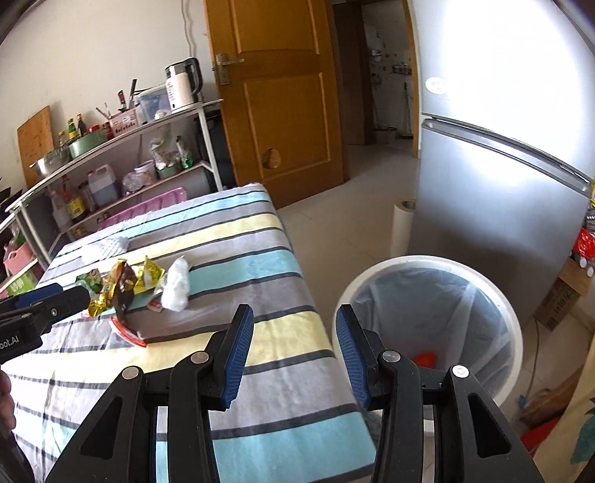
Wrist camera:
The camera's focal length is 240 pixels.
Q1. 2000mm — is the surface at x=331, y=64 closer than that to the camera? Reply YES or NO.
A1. YES

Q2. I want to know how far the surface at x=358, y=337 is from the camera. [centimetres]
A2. That's 8.8cm.

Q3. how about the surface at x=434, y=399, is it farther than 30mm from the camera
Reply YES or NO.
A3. YES

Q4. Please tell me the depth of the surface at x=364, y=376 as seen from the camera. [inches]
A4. That's 2.7in.

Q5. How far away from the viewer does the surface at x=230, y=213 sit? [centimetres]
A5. It's 40.3cm away.

